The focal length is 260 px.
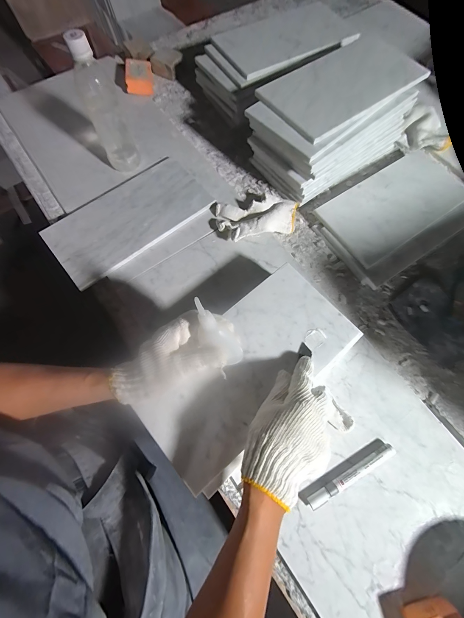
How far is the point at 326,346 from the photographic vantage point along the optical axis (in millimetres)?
369

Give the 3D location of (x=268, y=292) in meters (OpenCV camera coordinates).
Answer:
(0.055, -0.025, 0.392)

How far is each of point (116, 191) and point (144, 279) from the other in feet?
0.69

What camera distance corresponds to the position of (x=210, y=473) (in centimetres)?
31.2

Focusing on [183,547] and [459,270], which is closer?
[183,547]

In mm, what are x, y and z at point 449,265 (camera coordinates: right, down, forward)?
(426, -85, 509)

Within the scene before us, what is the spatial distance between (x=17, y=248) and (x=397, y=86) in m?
1.64

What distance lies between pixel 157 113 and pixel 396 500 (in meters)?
0.89

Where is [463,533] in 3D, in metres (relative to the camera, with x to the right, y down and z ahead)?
(0.319, 0.309, 0.358)

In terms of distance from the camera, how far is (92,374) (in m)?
0.30

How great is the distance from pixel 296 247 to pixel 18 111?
76.2 cm

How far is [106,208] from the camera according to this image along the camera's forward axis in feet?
1.67

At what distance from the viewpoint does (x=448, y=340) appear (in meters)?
0.45

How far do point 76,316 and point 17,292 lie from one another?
31.3cm

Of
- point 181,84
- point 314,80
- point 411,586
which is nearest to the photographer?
point 411,586

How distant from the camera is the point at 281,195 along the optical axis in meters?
0.55

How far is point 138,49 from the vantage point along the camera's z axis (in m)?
0.66

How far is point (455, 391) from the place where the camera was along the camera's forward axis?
0.43m

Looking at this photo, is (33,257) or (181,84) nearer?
(181,84)

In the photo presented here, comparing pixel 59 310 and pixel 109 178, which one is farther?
pixel 59 310

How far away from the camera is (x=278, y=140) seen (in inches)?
18.06

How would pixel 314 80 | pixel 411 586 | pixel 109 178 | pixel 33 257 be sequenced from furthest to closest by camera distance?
pixel 33 257
pixel 109 178
pixel 314 80
pixel 411 586

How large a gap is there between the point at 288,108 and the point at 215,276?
30.9 cm
